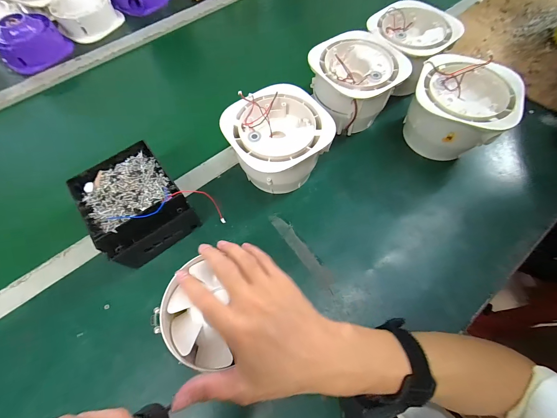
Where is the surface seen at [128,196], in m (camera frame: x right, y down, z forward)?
(-0.201, -0.017, 0.348)

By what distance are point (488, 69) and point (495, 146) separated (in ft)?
0.442

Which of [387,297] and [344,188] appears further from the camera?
[344,188]

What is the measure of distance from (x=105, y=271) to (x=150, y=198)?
0.128 meters

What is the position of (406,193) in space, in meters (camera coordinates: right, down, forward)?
(0.209, -0.025, 0.422)

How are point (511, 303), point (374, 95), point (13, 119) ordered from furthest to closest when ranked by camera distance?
point (511, 303) → point (13, 119) → point (374, 95)

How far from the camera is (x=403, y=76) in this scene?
40.0 centimetres

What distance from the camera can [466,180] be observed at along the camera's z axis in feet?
1.755

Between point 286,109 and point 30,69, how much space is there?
1.993 feet

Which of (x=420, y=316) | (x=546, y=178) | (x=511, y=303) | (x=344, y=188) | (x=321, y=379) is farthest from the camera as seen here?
(x=511, y=303)

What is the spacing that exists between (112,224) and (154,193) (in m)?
0.066

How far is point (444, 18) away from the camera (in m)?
0.478

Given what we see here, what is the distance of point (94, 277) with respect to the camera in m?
0.367

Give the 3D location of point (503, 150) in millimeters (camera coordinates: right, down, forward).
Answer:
(390, -101, 451)

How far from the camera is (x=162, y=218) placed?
35.4 centimetres

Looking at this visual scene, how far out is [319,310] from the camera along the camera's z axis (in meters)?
0.344

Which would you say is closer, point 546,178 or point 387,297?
point 387,297

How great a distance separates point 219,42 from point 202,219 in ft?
2.801

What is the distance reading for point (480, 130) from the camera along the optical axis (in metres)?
0.355

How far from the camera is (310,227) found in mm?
392

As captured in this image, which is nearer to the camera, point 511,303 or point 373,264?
point 373,264

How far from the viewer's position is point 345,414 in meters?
0.248

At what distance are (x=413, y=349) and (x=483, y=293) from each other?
0.192 metres
